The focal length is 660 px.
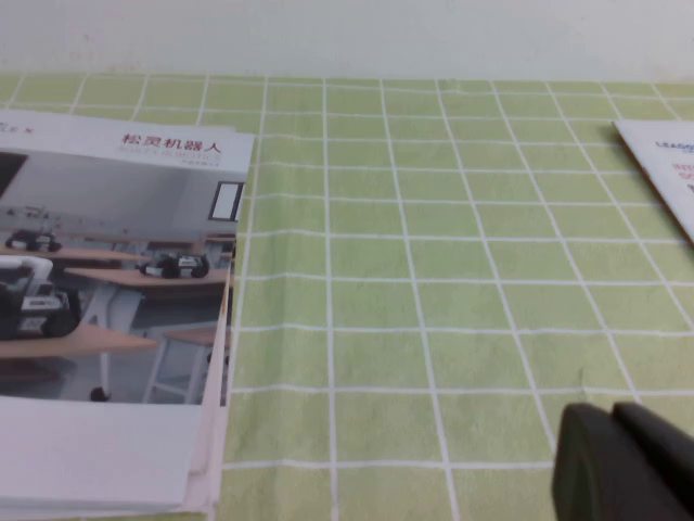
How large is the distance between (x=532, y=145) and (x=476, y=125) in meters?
0.048

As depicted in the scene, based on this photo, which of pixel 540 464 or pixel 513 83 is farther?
pixel 513 83

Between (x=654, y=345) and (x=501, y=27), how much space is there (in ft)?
1.036

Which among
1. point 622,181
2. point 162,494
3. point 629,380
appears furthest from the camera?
point 622,181

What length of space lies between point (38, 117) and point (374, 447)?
339mm

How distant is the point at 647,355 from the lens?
14.01 inches

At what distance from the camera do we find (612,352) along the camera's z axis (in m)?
0.356

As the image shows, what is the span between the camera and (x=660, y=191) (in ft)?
1.537

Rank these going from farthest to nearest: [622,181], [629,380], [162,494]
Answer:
[622,181], [629,380], [162,494]

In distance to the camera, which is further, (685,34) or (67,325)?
(685,34)

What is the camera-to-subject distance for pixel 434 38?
0.556m

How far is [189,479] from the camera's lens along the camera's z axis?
267mm

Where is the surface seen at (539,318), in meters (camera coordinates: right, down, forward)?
(0.110, 0.025, 0.370)

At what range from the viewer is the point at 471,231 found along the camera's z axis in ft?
1.387

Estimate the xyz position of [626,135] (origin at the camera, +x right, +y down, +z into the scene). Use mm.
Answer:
(222, -110, 523)

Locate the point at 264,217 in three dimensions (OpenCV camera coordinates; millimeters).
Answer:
(-51, -36, 415)

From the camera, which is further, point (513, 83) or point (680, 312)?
point (513, 83)

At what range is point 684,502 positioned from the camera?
87mm

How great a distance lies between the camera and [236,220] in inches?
15.81

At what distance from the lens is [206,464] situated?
10.85 inches

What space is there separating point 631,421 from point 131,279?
0.292 metres

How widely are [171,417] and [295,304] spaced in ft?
0.325

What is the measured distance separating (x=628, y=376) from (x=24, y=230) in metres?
0.336
